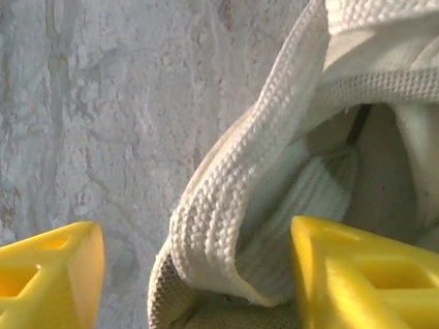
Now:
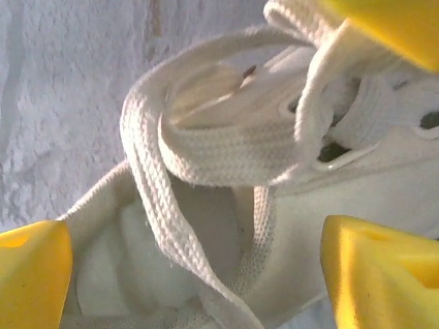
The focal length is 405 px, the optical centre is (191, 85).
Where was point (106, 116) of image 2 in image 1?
[177, 14]
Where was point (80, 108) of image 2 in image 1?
[147, 3]
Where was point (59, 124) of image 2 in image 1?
[125, 20]
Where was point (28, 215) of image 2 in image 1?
[95, 113]
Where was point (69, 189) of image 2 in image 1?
[137, 91]
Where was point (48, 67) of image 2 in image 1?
out of view
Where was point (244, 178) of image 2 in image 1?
moved
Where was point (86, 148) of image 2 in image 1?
[154, 48]
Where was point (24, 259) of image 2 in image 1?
on the gripper
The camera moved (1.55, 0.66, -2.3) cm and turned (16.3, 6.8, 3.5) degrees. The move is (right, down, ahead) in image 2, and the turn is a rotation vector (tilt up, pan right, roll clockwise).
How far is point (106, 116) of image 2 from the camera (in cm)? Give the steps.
Match in image 1: (177, 14)
Lens distortion: small
Without the rotation = (177, 14) rotated by (-16.3, -6.8, -3.5) degrees = (128, 133)
Disparity in x = 128 - 106 = 22 px
Pixels from centre = 128 - 191 = -63 px
Depth = (focal length · move right - pixels from centre · move ahead) / disparity = (405 · 1.55 - (-63) · (-2.3)) / 22 = (627.75 - 144.9) / 22 = 482.85 / 22 = 21.9 cm
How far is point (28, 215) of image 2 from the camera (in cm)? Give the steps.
Match in image 1: (95, 113)
Lens distortion: small
Without the rotation = (95, 113) rotated by (-16.3, -6.8, -3.5) degrees = (40, 246)
Disparity in y = 246 - 215 = 31 px
Pixels from centre = 246 - 85 = 161 px
Depth = (focal length · move down - pixels from centre · move ahead) / disparity = (405 · 0.66 - 161 · (-2.3)) / 31 = (267.3 - (-370.3)) / 31 = 637.6 / 31 = 20.6 cm
